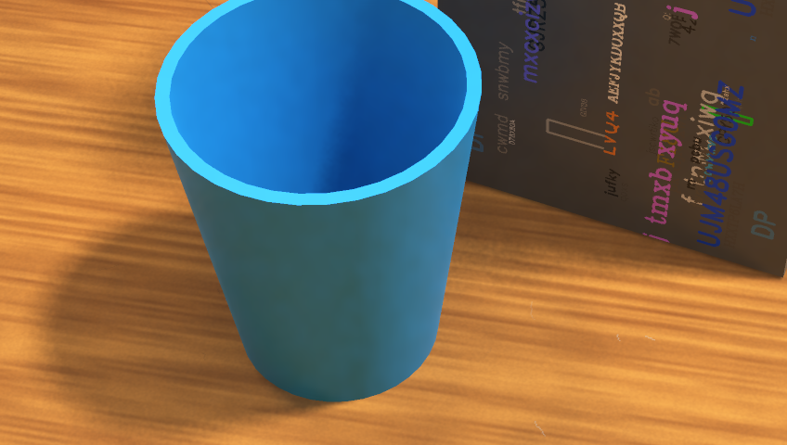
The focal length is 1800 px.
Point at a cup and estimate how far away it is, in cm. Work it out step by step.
Pixel: (326, 129)
Edges: (188, 200), (460, 200)
Span in the image = 460 − 188 = 272 px
Real span ≈ 5.6 cm
Depth = focal length × real span ÷ span in the image = 1800 × 5.6 ÷ 272 = 37.1 cm
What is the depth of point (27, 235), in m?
0.443
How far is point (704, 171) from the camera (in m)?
0.411
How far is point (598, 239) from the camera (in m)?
0.436
